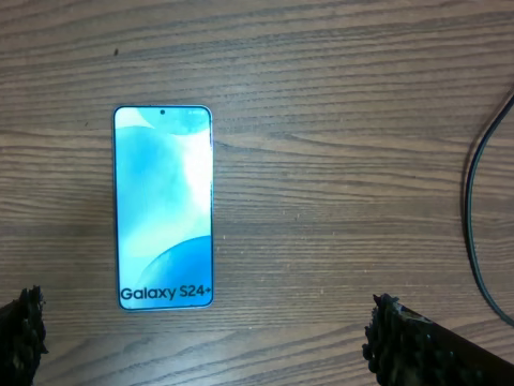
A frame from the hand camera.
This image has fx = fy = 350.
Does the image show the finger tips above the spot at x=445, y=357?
Yes.
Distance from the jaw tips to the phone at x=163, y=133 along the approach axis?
18.8cm.
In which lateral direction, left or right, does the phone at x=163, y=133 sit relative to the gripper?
Left.
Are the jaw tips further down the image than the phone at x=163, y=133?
Yes.
